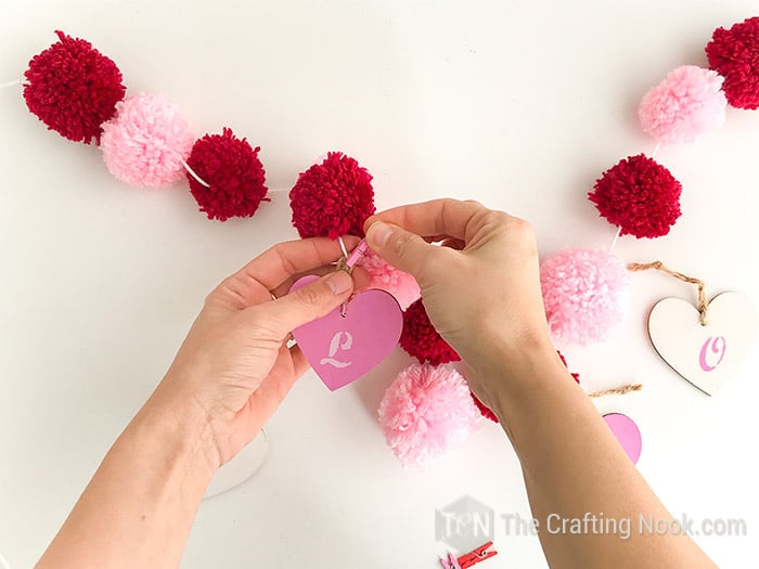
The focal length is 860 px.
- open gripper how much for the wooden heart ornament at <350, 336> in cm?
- 7.1 centimetres
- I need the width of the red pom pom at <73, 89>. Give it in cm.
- 6.7 centimetres
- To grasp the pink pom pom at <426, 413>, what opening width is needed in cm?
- 7.3 centimetres
